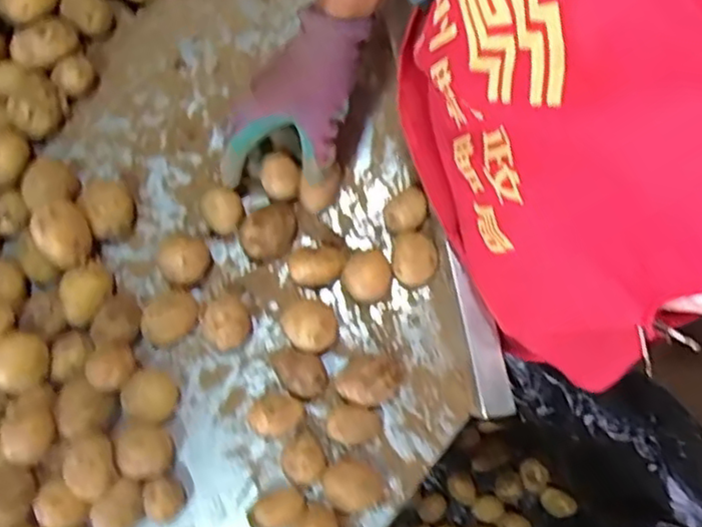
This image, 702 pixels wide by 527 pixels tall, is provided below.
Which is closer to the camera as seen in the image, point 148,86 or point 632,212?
point 632,212

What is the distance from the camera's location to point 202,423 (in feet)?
1.784

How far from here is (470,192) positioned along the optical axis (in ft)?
1.387

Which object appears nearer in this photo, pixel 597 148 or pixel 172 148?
pixel 597 148

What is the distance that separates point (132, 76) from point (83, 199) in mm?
124

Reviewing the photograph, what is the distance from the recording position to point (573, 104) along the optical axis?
24.5 centimetres

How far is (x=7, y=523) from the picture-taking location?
0.480 m

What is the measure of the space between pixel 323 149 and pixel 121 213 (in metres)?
0.182

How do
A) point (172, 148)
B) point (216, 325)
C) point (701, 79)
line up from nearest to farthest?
point (701, 79) < point (216, 325) < point (172, 148)

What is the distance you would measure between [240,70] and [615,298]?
0.393 meters

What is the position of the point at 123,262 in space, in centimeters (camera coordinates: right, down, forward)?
(-19.3, 0.0, 55.9)

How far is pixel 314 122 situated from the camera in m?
0.482

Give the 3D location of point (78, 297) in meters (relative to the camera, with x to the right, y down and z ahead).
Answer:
(-0.215, 0.027, 0.520)

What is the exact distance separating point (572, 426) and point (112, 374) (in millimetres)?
452

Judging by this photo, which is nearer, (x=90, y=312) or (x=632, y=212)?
(x=632, y=212)

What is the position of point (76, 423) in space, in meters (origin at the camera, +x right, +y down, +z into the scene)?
(-0.208, 0.121, 0.499)

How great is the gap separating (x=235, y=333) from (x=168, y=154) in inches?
6.87

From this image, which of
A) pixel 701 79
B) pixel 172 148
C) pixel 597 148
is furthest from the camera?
pixel 172 148

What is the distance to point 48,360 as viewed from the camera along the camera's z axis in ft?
1.676

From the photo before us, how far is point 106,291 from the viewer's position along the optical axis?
0.531m

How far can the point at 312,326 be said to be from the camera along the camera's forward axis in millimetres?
519

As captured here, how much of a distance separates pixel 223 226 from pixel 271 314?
8.4cm

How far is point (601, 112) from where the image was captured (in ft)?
0.766
